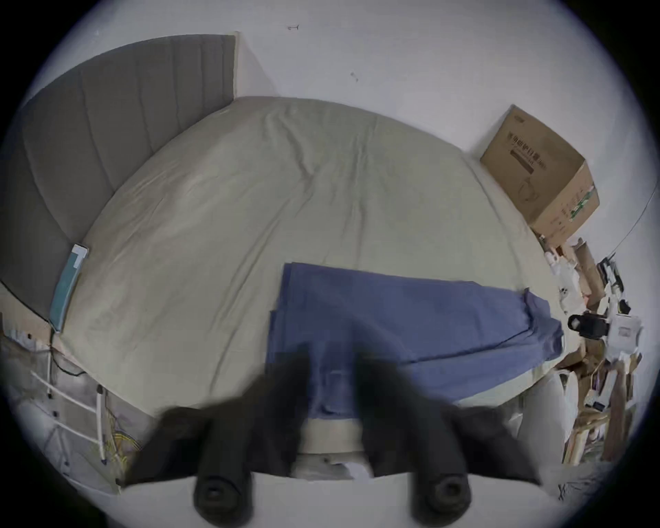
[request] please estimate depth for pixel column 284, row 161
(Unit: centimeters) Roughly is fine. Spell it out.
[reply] Thirty-five centimetres
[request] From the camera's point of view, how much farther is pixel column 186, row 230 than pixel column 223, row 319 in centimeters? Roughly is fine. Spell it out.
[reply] Five centimetres
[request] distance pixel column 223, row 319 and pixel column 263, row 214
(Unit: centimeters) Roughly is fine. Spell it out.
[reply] Sixteen centimetres
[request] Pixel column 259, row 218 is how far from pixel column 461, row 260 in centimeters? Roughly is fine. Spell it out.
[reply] Thirty-five centimetres
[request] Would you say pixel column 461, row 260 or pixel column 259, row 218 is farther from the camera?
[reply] Pixel column 461, row 260
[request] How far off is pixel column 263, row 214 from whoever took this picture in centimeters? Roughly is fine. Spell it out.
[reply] Twenty-seven centimetres
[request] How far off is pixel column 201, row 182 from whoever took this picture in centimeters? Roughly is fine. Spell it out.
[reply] Twenty-nine centimetres
